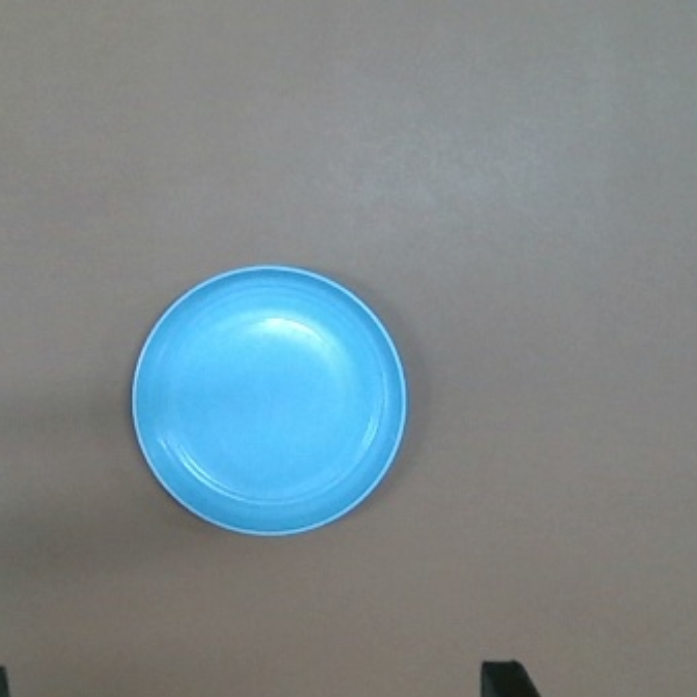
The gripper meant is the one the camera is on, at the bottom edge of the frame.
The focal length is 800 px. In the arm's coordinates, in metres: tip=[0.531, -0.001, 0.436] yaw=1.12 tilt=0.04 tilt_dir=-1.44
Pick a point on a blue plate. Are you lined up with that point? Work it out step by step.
Blue plate: at (269, 379)
Spot straight below the gripper: (299, 383)
Error right in the picture ≈ -0.023 m
Error up in the picture ≈ 0.003 m
Picture right, in the arm's axes = (cos(yaw), sin(yaw)) = (cos(1.12), sin(1.12)) = (0.436, 0.900)
Picture up, in the arm's axes = (-sin(yaw), cos(yaw)) = (-0.900, 0.436)
Move = error right * picture right + error up * picture up = -0.023 * (0.436, 0.900) + 0.003 * (-0.900, 0.436) = (-0.013, -0.019) m
Goal = tip + move = (0.531, -0.001) + (-0.013, -0.019) = (0.518, -0.020) m
Length of the move = sqrt((-0.013)^2 + (-0.019)^2) = 0.023 m
Lined up (within 0.02 m)? 0.023 >= 0.02, so no
